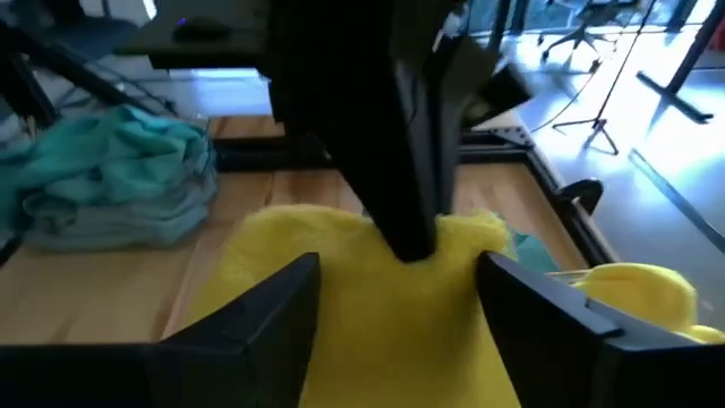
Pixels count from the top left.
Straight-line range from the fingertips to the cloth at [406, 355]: 2.8 cm.
